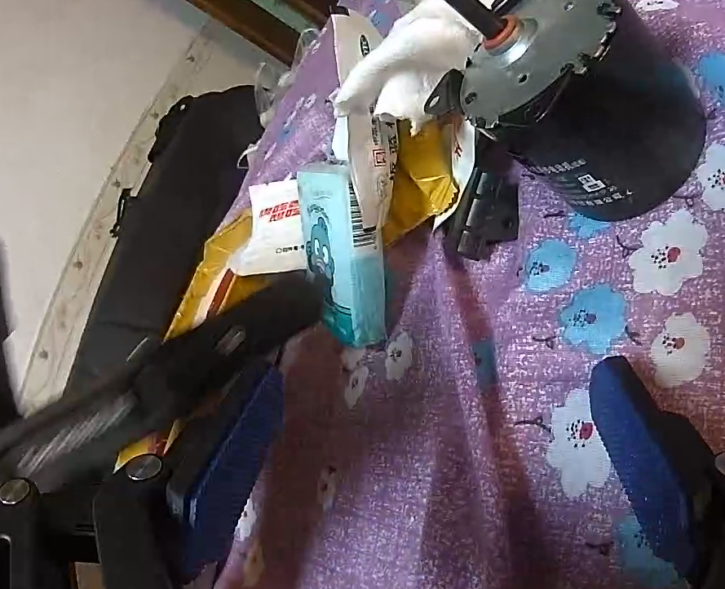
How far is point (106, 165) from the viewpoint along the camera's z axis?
1.437 metres

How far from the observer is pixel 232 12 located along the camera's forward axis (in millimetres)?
1484

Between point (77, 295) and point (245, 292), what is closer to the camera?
point (245, 292)

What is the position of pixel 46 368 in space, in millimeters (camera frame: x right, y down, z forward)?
(-927, 243, 1260)

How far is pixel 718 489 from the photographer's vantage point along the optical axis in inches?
2.48

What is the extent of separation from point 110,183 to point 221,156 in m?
0.401

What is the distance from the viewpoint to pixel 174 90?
158.8 cm

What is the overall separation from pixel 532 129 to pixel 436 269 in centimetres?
9.4

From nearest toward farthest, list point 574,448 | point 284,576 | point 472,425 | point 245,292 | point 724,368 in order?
1. point 724,368
2. point 574,448
3. point 472,425
4. point 284,576
5. point 245,292

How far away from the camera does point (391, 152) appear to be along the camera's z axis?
0.188 m

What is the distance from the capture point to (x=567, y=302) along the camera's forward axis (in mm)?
138

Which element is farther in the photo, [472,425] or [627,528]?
[472,425]

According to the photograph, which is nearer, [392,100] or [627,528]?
[627,528]

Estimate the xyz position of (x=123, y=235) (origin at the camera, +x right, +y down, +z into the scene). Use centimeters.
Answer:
(-69.2, -14.8, 133.2)

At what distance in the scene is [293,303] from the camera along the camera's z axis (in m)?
0.164

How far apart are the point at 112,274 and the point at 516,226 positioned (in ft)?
4.365

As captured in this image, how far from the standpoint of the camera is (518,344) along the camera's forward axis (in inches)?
5.82

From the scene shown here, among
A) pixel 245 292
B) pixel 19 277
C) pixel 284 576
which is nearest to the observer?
pixel 284 576

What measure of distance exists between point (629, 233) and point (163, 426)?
5.31 inches

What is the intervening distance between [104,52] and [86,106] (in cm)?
22.1

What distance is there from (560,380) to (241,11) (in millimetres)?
1753

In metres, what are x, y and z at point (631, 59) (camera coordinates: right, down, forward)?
(0.064, -0.056, 0.099)

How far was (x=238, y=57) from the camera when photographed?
1.739 m
